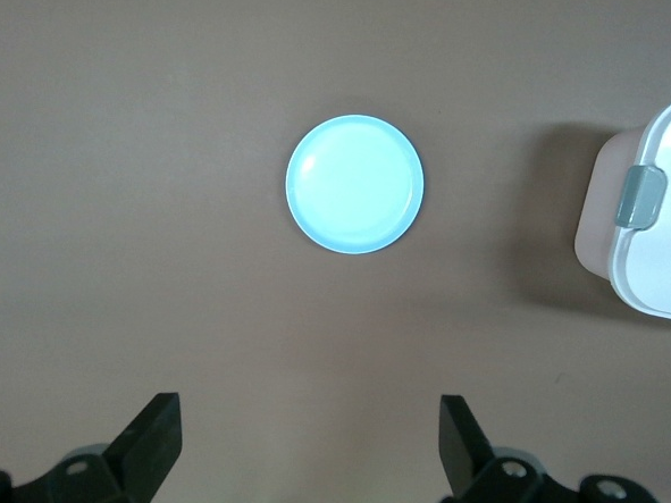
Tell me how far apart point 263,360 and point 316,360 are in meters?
0.078

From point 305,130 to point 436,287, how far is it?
0.287 metres

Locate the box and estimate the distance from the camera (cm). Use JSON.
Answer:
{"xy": [652, 215], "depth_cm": 45.3}

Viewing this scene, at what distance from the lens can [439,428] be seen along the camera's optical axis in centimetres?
15.2

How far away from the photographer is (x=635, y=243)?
460mm

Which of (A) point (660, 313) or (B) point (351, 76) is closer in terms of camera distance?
(A) point (660, 313)

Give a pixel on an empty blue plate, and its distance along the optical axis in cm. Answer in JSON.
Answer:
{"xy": [354, 184], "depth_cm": 60.4}

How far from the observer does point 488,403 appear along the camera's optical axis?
25.64 inches

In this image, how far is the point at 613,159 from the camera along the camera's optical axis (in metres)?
0.530

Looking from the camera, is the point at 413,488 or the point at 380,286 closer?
the point at 380,286

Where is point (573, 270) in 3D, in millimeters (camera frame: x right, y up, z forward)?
(339, -27, 620)

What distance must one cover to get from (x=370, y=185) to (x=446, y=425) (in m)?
0.485

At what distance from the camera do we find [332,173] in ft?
1.977

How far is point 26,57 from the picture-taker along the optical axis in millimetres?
600

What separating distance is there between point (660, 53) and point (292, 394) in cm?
69.0

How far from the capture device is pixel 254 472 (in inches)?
26.72

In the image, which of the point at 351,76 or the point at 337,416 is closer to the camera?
the point at 351,76

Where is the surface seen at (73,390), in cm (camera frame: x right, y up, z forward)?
(-40.1, -21.2, 66.8)

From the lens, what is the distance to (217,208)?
0.622 m
